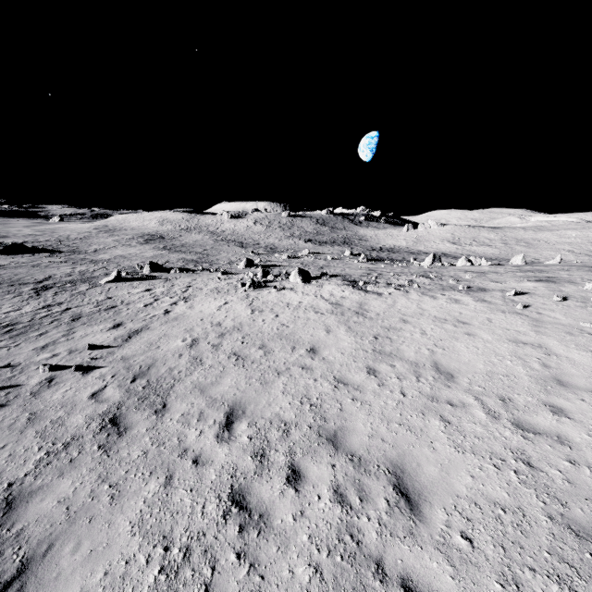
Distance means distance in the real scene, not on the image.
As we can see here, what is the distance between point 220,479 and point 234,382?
337 centimetres

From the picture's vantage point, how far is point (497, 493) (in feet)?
15.9

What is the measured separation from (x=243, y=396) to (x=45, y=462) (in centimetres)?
426

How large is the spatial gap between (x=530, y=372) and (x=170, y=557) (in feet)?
29.3

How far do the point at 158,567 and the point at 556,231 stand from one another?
9268 centimetres

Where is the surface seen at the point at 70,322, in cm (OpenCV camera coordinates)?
(-1188, 139, 1562)

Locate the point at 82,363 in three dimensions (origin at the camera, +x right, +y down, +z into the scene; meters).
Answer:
(-7.59, 2.39, 10.54)

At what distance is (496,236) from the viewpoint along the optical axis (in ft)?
236

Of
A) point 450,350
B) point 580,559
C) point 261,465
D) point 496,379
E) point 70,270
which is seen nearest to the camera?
point 580,559

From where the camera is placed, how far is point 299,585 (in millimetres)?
3857

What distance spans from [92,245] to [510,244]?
8675 centimetres

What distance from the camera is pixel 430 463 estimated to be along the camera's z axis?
550cm

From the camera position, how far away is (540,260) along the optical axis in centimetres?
4944

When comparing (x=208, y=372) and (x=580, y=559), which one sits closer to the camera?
(x=580, y=559)

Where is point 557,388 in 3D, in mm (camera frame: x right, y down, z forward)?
(6266, 2229, 7098)

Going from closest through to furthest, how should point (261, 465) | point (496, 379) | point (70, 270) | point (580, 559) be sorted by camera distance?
point (580, 559) → point (261, 465) → point (496, 379) → point (70, 270)

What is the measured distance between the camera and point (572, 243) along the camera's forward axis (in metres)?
59.1

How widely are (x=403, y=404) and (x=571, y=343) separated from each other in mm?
5930

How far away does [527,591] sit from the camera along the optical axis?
3635 mm

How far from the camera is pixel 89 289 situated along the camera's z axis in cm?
2450

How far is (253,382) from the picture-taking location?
28.3ft

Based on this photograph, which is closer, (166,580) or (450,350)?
(166,580)
